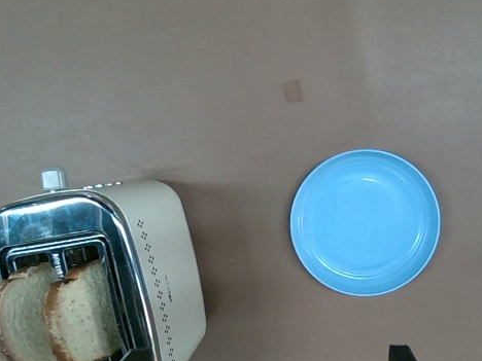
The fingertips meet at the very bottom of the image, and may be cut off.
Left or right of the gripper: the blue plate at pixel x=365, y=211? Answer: Confirmed: right.
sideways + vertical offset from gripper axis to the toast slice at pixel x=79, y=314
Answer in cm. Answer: Move the gripper 20.0 cm to the left and 6.1 cm down.
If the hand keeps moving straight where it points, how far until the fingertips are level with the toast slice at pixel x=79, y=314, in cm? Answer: The toast slice at pixel x=79, y=314 is 21.0 cm ahead.
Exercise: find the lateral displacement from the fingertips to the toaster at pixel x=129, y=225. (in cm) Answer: Just about 15.8 cm to the left.
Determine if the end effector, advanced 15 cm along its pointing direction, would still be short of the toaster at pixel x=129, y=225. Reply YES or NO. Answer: YES.
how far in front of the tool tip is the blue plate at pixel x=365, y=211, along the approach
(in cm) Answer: It's 38.3 cm.
